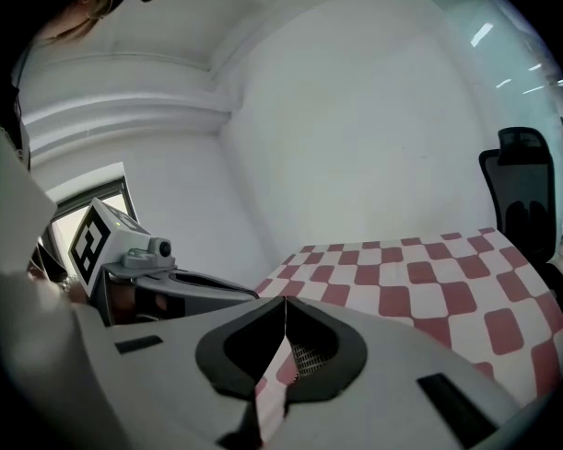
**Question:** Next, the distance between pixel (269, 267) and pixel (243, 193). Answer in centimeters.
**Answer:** 95.9 cm

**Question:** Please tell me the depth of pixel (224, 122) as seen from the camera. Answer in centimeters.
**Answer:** 126.8 cm

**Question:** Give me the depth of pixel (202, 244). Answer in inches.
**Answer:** 46.0 in

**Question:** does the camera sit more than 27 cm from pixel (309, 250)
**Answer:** yep

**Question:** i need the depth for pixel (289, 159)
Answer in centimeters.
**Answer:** 108.5 cm

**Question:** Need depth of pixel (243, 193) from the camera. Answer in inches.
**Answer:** 60.0 in

